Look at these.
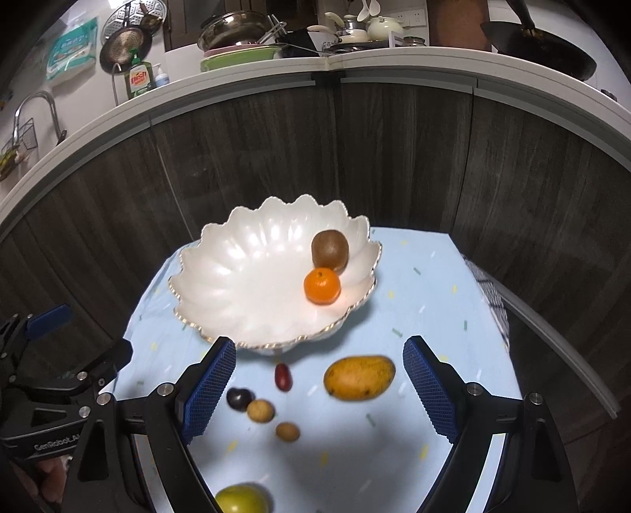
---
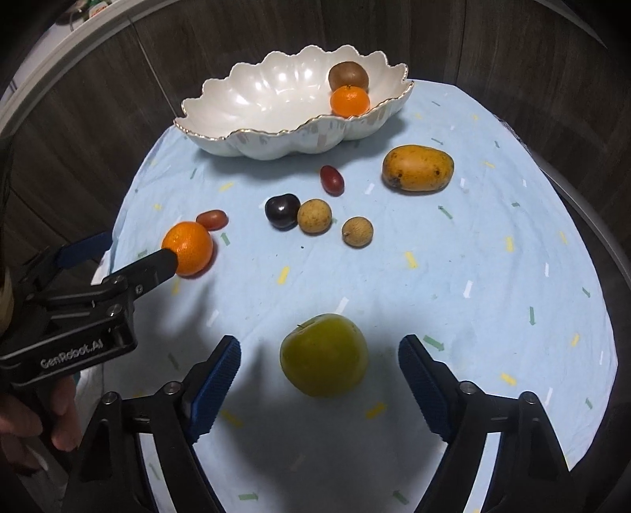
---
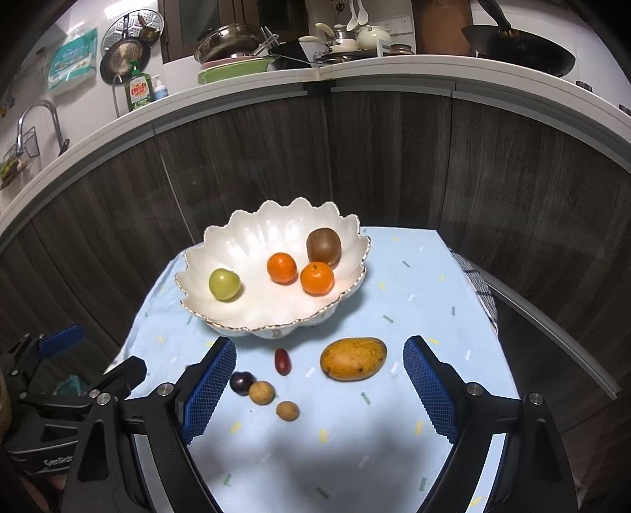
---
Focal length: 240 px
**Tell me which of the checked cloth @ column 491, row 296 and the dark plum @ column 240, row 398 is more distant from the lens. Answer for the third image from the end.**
the checked cloth

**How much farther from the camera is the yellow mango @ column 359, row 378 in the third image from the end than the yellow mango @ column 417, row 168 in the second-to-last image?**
3.9cm

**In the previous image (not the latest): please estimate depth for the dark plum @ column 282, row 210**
18.4cm

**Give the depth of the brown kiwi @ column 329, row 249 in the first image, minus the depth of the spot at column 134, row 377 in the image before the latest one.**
17.3cm

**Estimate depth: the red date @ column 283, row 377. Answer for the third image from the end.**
24.0cm

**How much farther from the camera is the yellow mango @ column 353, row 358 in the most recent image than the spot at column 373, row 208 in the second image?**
4.0cm

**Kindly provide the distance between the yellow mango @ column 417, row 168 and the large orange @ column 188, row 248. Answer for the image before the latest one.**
19.3cm

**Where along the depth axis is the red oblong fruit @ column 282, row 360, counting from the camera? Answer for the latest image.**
26.4cm

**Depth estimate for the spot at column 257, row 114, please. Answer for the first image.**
45.6cm

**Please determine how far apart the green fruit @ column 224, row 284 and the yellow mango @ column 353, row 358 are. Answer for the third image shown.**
20.6cm

